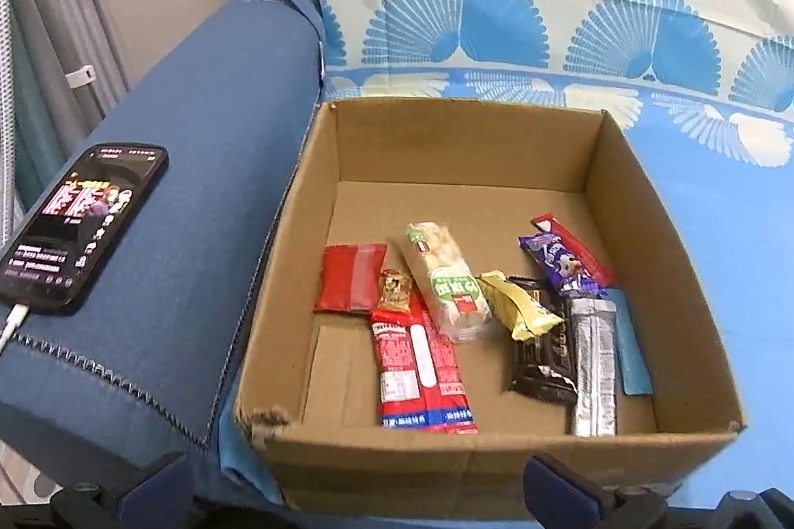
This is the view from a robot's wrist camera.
**Give me the depth of the red pouch near <349, 277>. Give it in mm.**
Approx. 425mm.

**Give me the depth of the blue armrest near <183, 260>. Give it in mm.**
Approx. 334mm.

**Give me the depth of the long red-and-white stick near <421, 365>. Give it in mm.**
Approx. 371mm.

**Give me the depth of the phone near <80, 226>. Give it in mm.**
Approx. 301mm.

**Give me the depth of the purple wrapper near <561, 264>. Give it in mm.**
Approx. 405mm.

**Give me the depth of the silver bar near <595, 362>. Give it in mm.**
Approx. 358mm.

**Checking: how far is the purple wrapper near <561, 264> from the open cardboard box near <277, 260>? Give it in mm.**
Approx. 237mm.

